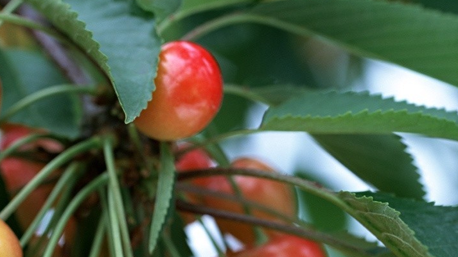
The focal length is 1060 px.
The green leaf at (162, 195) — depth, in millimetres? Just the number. 226
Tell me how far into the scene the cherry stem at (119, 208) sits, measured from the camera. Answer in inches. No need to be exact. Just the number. 9
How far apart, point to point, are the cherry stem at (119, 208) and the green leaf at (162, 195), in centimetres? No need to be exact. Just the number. 1
